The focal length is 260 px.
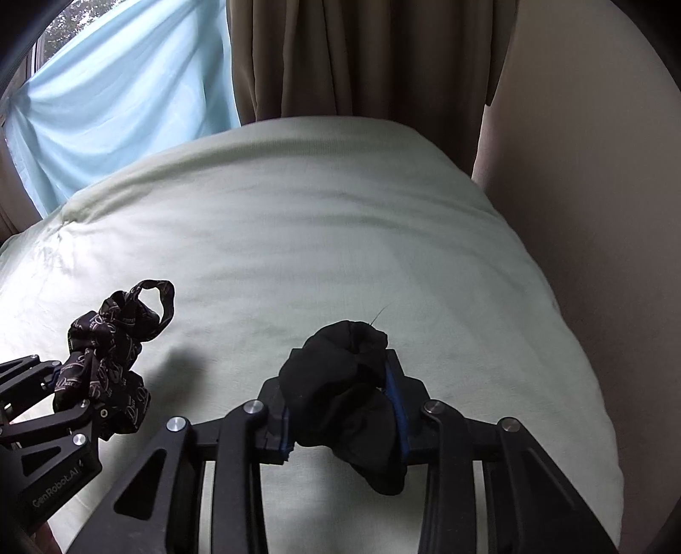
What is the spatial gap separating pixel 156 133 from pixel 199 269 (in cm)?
68.6

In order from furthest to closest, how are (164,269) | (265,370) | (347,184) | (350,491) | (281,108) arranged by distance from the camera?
(281,108) → (347,184) → (164,269) → (265,370) → (350,491)

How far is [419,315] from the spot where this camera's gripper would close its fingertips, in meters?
0.065

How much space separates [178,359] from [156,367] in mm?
21

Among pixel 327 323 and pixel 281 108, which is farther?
pixel 281 108

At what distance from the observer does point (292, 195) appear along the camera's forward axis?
26.0 centimetres

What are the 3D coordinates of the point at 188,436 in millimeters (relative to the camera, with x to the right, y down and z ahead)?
(-46, 44, 61)

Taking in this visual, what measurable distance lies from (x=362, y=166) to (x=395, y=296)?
7.38 inches

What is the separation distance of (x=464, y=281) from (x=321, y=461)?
0.513 feet

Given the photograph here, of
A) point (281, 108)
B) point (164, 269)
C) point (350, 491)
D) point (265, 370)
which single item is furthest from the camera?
point (281, 108)

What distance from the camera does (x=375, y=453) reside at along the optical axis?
0.241ft

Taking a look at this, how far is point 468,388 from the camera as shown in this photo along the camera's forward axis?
13.0 centimetres

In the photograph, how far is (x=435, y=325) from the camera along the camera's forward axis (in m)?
0.160

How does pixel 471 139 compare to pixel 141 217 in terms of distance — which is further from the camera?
pixel 471 139

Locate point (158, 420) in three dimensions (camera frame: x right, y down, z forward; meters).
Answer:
(-0.115, 0.081, 0.120)

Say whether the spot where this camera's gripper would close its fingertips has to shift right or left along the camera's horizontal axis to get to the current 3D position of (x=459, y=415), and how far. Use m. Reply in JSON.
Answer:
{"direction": "right", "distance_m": 0.036}

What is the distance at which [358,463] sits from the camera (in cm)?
7.5

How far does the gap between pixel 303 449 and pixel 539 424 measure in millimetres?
139

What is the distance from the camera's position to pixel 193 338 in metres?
0.160

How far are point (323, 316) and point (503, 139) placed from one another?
1.747 feet

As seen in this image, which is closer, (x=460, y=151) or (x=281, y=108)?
(x=281, y=108)

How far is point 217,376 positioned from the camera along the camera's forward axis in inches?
5.62

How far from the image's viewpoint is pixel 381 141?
1.025 feet

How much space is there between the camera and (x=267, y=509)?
0.094 metres

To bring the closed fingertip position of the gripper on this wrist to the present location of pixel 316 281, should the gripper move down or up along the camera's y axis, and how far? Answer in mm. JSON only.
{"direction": "up", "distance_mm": 44}

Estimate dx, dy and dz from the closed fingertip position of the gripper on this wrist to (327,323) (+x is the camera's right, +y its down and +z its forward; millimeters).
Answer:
(-9, -16, 36)

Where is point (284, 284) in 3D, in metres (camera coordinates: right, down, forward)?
(-0.041, -0.005, 0.187)
